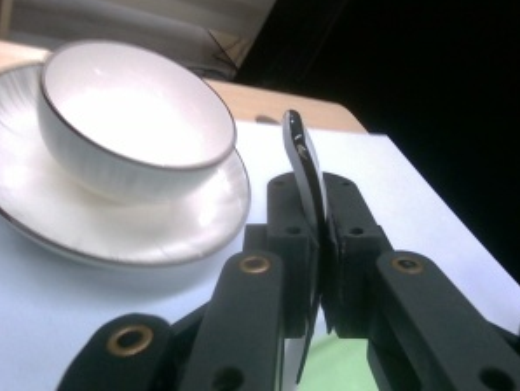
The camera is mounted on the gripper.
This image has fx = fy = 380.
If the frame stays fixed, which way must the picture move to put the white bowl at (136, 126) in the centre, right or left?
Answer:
Right.
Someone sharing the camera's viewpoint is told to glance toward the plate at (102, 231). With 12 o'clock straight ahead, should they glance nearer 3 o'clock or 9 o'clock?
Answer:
9 o'clock.
